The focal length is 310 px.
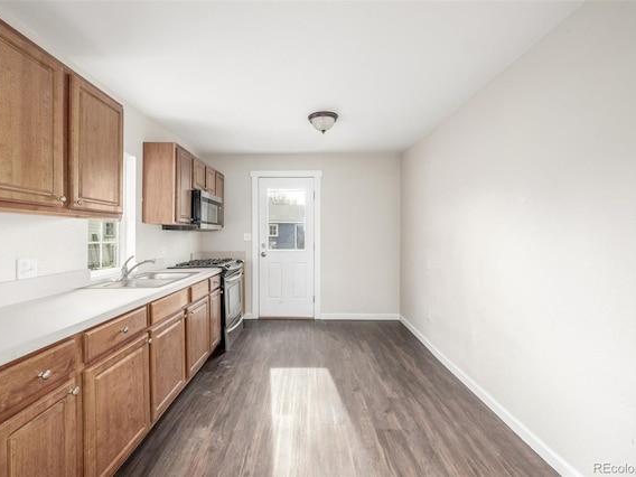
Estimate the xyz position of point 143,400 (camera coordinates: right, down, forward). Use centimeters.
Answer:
(-105, 97, 183)

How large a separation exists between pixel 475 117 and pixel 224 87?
205 cm

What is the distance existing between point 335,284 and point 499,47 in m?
3.39

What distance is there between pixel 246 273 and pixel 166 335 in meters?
2.45

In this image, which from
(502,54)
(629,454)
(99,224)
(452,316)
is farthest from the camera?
(452,316)

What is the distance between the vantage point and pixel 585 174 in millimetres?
1613

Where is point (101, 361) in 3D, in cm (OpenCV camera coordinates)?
(-105, 59, 147)

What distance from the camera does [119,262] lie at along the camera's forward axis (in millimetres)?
2688

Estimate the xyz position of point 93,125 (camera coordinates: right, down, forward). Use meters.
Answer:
(-1.35, -0.67, 1.82)

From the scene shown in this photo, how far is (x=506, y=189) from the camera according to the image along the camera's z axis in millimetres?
2223

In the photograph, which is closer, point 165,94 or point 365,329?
point 165,94

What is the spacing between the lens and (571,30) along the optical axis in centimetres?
169

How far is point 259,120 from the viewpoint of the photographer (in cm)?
316

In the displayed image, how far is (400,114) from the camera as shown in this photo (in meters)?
3.08

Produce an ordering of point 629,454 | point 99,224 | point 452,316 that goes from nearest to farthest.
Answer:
point 629,454 → point 99,224 → point 452,316

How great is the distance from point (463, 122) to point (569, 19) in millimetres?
1144

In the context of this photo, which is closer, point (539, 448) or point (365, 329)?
point (539, 448)

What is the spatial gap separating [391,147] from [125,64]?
317cm

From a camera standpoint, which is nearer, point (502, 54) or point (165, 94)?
point (502, 54)

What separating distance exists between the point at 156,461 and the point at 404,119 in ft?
11.1

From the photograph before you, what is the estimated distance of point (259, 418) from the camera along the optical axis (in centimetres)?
220

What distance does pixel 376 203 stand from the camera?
4657 millimetres

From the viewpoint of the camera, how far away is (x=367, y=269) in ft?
15.3
